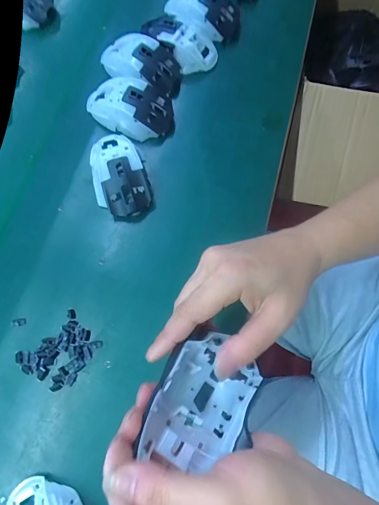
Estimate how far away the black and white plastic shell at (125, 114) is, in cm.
42.3
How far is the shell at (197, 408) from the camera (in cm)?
23.3
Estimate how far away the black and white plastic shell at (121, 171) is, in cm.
39.2
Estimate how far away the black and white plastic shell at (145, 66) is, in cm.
45.3
